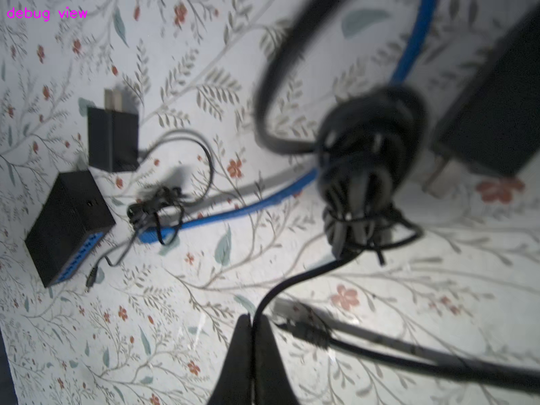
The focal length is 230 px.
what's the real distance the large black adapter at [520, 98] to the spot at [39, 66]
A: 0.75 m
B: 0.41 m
B
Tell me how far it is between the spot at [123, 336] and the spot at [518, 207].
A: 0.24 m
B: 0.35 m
B
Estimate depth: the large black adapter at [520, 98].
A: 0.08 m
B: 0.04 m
A
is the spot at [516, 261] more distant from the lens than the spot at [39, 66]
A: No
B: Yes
A
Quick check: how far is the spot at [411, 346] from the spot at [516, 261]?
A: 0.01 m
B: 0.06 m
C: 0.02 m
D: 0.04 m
B
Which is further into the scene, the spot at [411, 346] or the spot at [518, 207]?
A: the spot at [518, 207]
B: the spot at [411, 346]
B
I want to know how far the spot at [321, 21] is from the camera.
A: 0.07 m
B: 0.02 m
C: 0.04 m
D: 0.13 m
D
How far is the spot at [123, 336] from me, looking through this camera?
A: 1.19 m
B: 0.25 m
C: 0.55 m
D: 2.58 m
B
